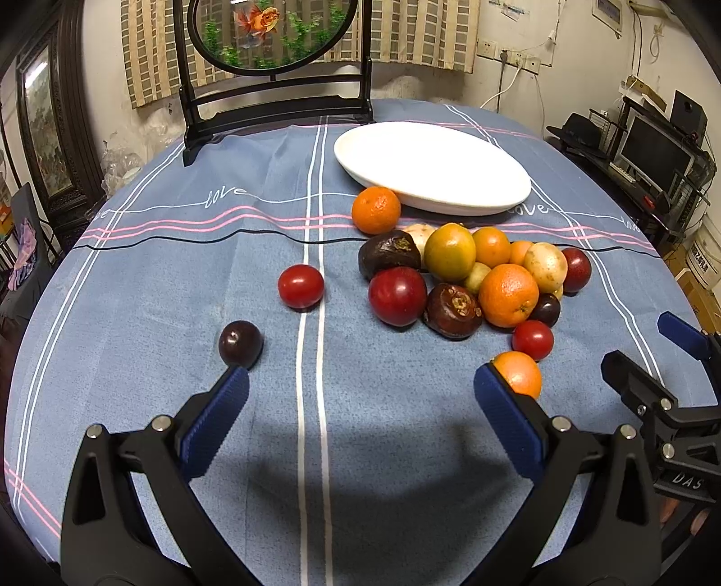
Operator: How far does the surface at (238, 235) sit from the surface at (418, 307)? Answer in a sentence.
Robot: I get 17.2 cm.
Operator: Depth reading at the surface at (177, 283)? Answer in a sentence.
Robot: It's roughly 20.9 cm from the lens.
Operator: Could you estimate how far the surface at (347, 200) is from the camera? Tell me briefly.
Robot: Looks like 28.1 cm.
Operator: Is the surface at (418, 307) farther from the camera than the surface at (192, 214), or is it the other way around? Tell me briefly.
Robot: the surface at (192, 214)
